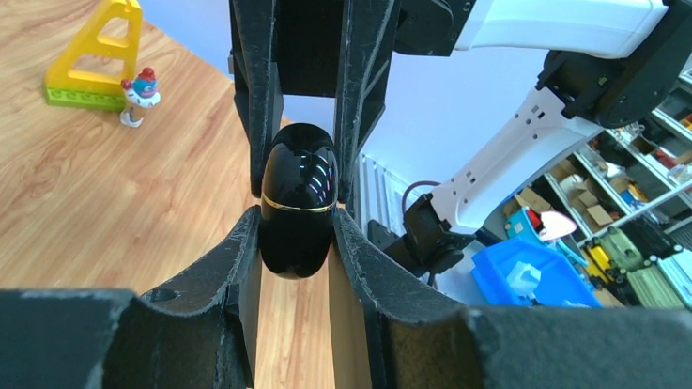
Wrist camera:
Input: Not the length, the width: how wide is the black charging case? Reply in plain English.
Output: It measures about 2.1 centimetres.
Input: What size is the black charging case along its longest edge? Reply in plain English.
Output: Around 4.7 centimetres, longest side.
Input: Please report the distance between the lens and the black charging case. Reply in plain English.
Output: Close to 11.1 centimetres.
